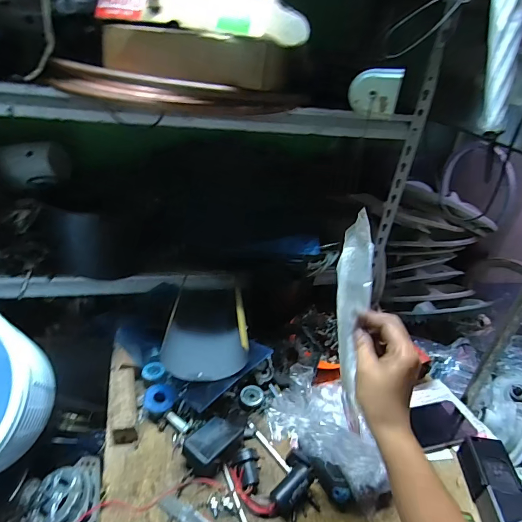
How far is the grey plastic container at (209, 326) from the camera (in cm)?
69.2
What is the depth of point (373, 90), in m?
0.664
